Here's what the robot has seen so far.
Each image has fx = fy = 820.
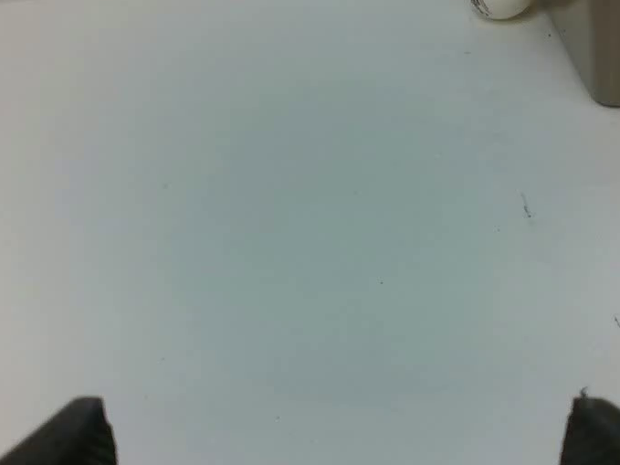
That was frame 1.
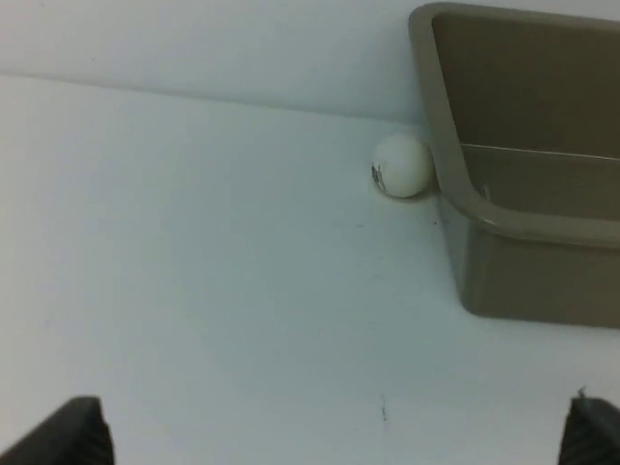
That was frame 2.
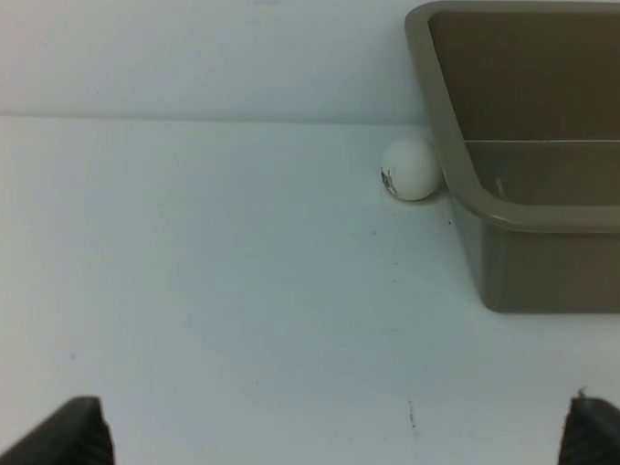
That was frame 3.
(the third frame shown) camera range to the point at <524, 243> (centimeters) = 39.1
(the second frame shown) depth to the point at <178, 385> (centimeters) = 39.2
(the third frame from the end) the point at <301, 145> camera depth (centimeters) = 41.7
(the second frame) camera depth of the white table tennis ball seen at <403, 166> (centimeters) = 50.8
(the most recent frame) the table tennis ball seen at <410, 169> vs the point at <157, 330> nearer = point at <157, 330>
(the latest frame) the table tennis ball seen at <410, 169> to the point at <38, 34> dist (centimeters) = 25.7
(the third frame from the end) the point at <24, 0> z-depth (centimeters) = 57.7
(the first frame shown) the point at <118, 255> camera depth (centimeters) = 36.7
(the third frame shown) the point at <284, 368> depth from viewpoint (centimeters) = 41.5
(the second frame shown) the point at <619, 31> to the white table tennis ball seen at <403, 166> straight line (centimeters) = 17.4
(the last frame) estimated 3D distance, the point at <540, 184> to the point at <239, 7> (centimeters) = 22.9
